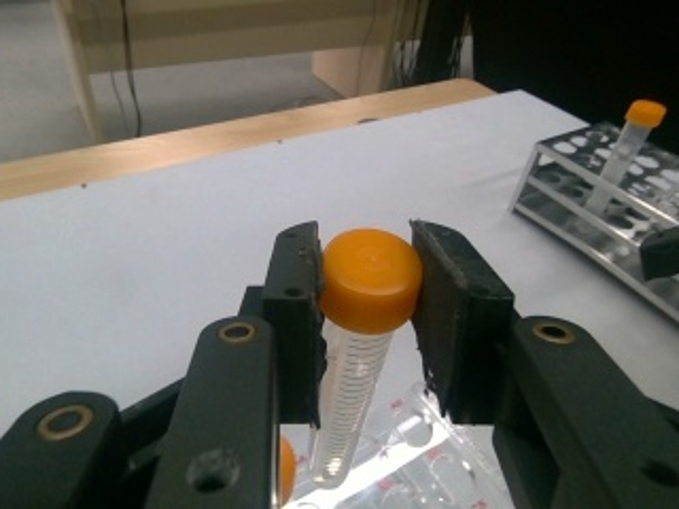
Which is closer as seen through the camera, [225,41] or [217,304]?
[217,304]

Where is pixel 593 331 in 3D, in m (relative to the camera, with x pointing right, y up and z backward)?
(0.183, -0.056, -0.341)

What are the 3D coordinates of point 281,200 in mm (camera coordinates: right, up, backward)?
(-54, 49, -419)

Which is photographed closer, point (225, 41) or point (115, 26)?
point (115, 26)

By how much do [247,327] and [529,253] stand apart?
371mm

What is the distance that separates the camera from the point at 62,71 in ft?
7.18

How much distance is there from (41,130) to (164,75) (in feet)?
2.12

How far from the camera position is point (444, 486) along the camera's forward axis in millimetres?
177

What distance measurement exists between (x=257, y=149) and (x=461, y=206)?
0.21 m

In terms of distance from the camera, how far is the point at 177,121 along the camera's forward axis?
1.84 m

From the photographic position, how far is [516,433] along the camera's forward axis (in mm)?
77

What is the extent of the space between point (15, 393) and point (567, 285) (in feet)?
1.28

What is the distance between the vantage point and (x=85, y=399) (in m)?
0.06

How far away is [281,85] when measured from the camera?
2212 mm

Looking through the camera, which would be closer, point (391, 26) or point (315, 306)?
point (315, 306)

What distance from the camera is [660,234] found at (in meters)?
0.24

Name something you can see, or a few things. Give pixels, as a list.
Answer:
- clear graduated tube [368,281]

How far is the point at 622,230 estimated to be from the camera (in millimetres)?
364
